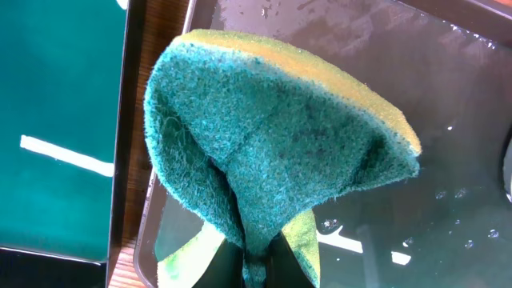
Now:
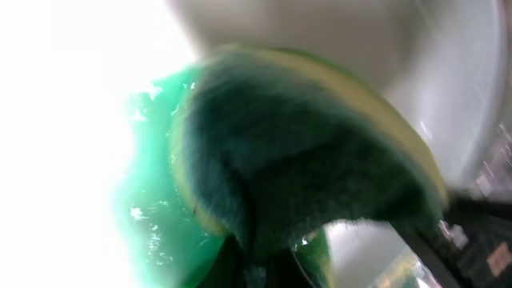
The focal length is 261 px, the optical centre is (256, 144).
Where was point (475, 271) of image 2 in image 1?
out of view
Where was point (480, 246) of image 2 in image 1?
out of view
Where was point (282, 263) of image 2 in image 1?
on the gripper
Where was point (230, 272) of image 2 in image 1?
on the gripper
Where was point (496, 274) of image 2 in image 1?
out of view
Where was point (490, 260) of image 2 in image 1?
out of view
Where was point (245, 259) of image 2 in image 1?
on the gripper
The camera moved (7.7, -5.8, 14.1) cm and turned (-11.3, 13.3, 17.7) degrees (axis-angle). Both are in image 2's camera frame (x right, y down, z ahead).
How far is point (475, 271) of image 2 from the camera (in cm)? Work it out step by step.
Same point in image 1: out of view, so can't triangulate
Depth by eye ~ 11.0 cm
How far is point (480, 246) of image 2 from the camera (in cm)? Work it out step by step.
Same point in image 1: out of view, so can't triangulate
Depth by eye ~ 10.7 cm
